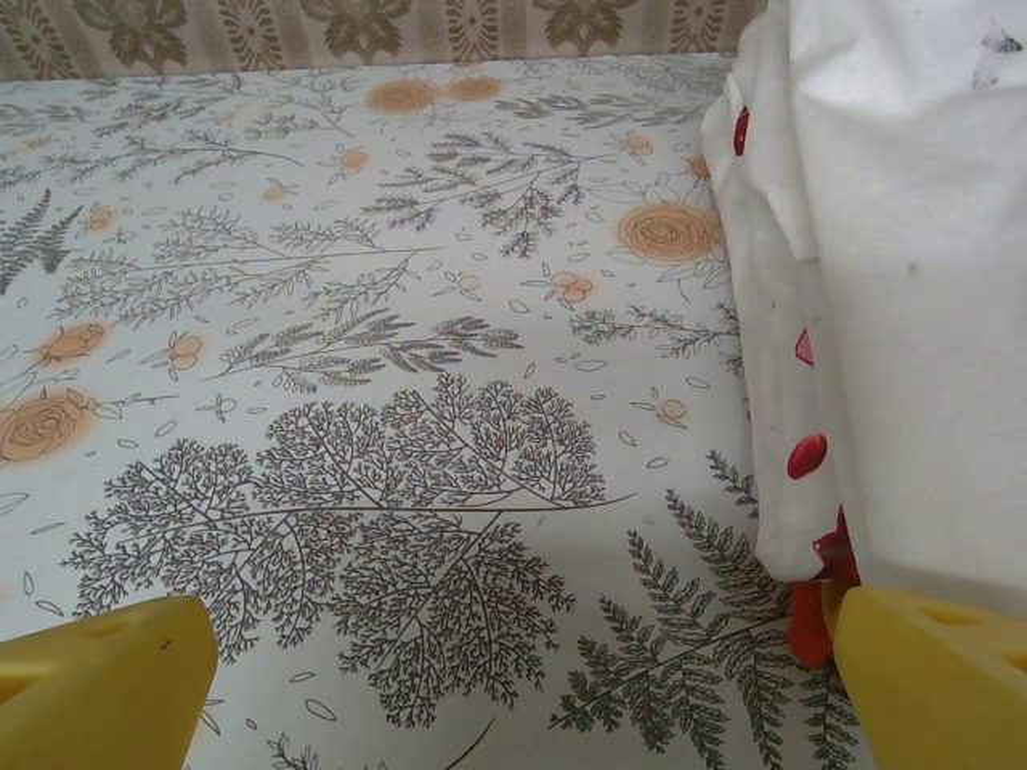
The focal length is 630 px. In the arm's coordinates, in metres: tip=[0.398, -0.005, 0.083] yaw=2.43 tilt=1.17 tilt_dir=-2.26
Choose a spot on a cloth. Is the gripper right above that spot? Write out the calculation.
Cloth: pixel (872, 199)
Going straight down, the gripper lands at: (537, 734)
Error right in the image ≈ 0.080 m
Error up in the image ≈ 0.088 m
Image right, in the arm's axes = (cos(yaw), sin(yaw)) = (cos(2.43), sin(2.43)) = (-0.757, 0.653)
Image up, in the arm's axes = (-sin(yaw), cos(yaw)) = (-0.653, -0.757)
Move = error right × image right + error up × image up = 0.080 × (-0.757, 0.653) + 0.088 × (-0.653, -0.757) = (-0.118, -0.014) m
Goal = tip + move = (0.398, -0.005) + (-0.118, -0.014) = (0.280, -0.019) m
Distance to move = √((-0.118)² + (-0.014)²) = 0.119 m
Lined up (within 0.02 m)? 0.119 ≥ 0.02, so no
